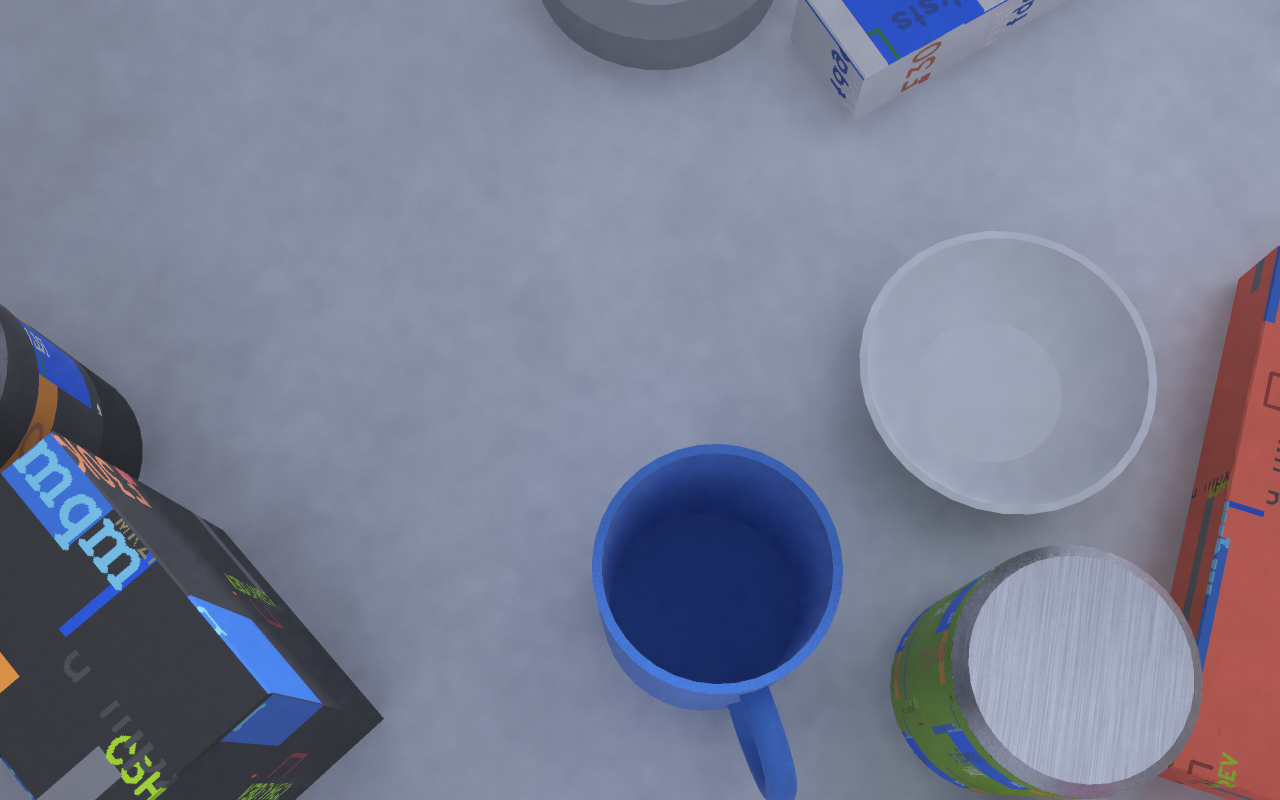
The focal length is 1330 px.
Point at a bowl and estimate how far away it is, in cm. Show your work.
Pixel: (1008, 372)
Opposite edges: (860, 372), (1155, 372)
Apparent span = 1155 − 860 = 295 px
Physical span ≈ 11.0 cm
Depth = focal length × physical span ÷ apparent span = 1330 × 11.0 ÷ 295 = 49.6 cm
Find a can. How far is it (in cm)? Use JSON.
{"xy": [1050, 678], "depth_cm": 38.9}
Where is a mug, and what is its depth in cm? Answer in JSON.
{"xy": [719, 589], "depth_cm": 50.2}
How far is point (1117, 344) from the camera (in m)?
0.508
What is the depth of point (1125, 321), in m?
0.503
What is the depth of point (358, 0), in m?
0.576
